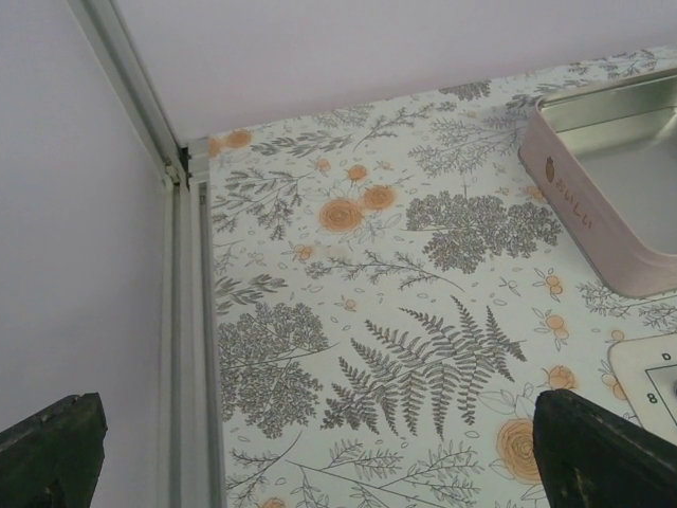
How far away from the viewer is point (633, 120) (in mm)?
462

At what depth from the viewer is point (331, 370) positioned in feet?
1.13

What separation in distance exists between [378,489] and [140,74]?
0.42m

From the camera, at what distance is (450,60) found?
1.685 feet

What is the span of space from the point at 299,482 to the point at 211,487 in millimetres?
66

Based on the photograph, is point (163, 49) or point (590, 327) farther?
point (163, 49)

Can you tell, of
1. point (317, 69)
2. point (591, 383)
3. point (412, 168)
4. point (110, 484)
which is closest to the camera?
point (110, 484)

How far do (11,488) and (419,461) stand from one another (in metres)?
0.28

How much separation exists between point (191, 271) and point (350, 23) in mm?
293

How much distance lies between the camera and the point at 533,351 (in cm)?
34.4

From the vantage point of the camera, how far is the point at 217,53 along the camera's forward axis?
45.0cm

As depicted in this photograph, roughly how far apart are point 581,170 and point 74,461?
385 millimetres

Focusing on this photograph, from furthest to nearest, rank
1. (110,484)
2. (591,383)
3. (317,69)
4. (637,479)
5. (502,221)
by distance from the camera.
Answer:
(317,69) > (502,221) > (591,383) > (110,484) > (637,479)

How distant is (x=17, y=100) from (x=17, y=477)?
27.3 cm

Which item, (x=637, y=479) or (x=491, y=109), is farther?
(x=491, y=109)

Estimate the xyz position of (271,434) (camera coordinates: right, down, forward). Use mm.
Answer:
(-48, 127, 320)

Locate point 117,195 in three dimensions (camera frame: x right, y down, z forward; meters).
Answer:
(-0.194, -0.052, 0.389)

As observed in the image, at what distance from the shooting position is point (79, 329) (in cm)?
28.5

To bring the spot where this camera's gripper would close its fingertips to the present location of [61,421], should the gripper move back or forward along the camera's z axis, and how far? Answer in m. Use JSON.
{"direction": "back", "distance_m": 0.017}

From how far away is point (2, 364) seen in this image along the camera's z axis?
0.21m

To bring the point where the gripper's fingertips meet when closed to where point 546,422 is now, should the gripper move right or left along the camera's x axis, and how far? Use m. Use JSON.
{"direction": "right", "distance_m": 0.045}

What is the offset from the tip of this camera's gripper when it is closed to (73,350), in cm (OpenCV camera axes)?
(-16.1, 2.6, 17.8)

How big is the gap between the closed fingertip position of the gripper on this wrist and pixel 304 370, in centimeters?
25.7

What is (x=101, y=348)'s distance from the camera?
31.0cm

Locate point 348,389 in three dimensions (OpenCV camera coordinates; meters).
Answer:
(0.007, 0.099, 0.335)

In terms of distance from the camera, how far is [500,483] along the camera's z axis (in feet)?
0.97

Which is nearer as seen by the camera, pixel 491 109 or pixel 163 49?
pixel 163 49
